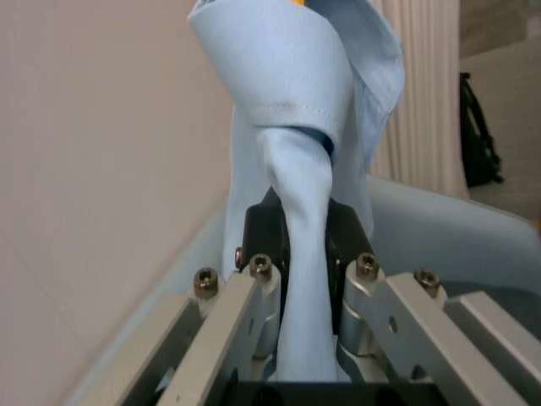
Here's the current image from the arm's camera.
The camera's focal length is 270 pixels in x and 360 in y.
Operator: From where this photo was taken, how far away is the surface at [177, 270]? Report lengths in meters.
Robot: 0.606 m
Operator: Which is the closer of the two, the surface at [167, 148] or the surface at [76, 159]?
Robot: the surface at [76, 159]
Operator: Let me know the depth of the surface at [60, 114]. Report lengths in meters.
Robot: 0.439 m
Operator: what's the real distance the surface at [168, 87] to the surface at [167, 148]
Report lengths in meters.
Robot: 0.104 m
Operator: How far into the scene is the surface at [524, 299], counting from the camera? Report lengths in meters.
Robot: 0.641 m
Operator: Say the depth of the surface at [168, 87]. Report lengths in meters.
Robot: 0.609 m
